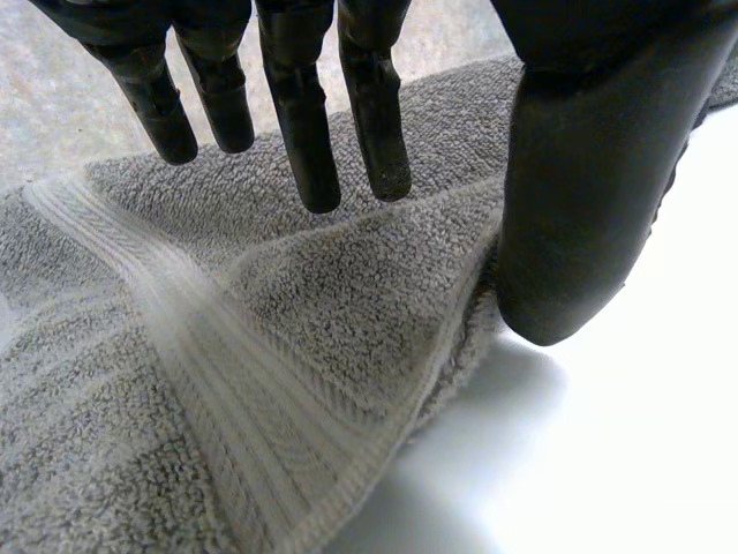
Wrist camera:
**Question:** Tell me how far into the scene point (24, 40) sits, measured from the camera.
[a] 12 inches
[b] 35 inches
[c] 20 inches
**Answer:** [c] 20 inches

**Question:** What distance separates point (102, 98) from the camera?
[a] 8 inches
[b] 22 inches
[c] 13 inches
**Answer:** [b] 22 inches

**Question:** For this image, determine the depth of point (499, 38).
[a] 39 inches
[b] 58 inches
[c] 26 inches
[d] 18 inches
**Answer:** [a] 39 inches

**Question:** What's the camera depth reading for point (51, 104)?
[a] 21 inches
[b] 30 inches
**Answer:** [a] 21 inches

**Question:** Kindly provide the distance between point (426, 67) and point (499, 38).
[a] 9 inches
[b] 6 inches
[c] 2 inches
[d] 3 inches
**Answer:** [a] 9 inches

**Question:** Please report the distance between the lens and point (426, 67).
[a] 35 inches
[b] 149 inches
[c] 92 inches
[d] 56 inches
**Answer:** [a] 35 inches

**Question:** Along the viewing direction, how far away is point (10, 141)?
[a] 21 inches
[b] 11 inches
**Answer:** [a] 21 inches

